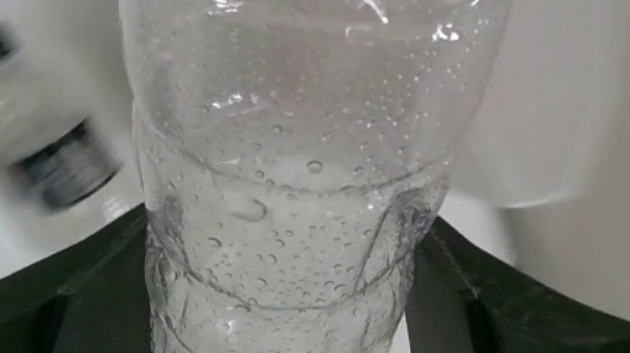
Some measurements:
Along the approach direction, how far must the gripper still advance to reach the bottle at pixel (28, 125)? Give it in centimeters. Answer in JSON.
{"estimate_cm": 13.9}

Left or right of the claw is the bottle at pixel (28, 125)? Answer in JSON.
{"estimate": "left"}

